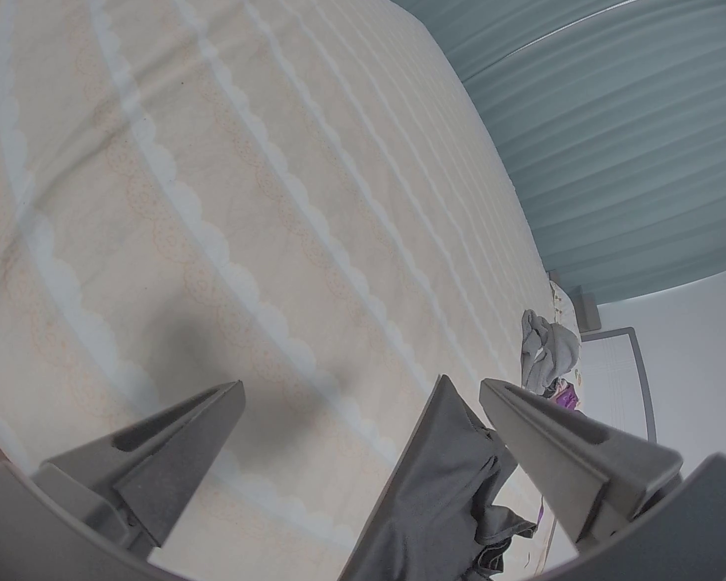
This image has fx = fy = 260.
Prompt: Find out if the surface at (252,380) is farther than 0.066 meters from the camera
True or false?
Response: true

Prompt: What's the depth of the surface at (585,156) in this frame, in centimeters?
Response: Roughly 99.7 centimeters from the viewpoint.

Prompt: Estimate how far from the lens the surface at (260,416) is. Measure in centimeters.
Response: Approximately 13.3 centimeters.

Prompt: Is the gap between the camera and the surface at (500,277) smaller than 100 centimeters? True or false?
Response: true

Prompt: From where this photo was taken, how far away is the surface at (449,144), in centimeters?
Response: Estimated at 45.0 centimeters.

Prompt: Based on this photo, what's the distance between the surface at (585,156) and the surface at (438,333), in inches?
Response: Roughly 60.1 inches.

